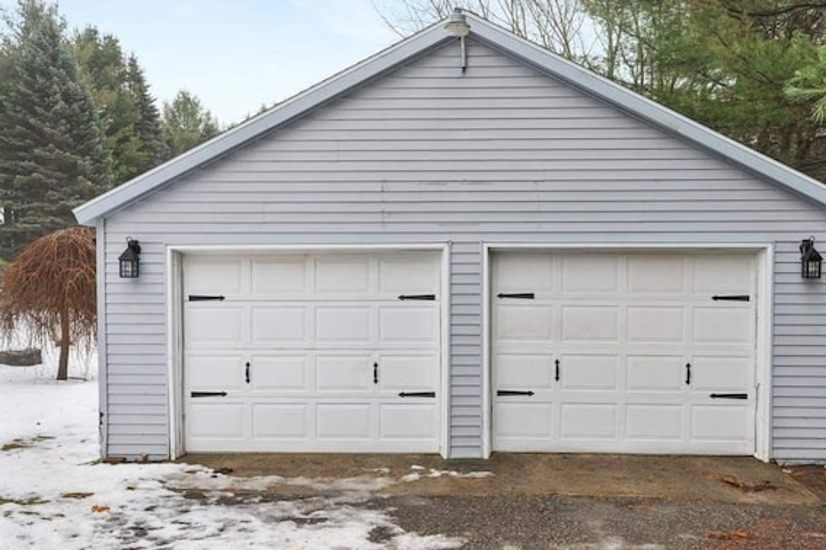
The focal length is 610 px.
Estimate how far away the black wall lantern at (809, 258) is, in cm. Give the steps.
Endpoints: (810, 237), (813, 279)
Real size ≈ 39.7 cm
Size in the image = √((813 - 810)² + (279 - 237)²) = 42 px
Distance = focal length × real size / size in the image = 610 × 39.7 / 42 = 576.6 cm
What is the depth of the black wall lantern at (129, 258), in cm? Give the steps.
Endpoints: (130, 238), (128, 278)
Real size ≈ 39.2 cm
Size in the image = √((130 - 128)² + (278 - 238)²) = 40 px
Distance = focal length × real size / size in the image = 610 × 39.2 / 40 = 597.8 cm
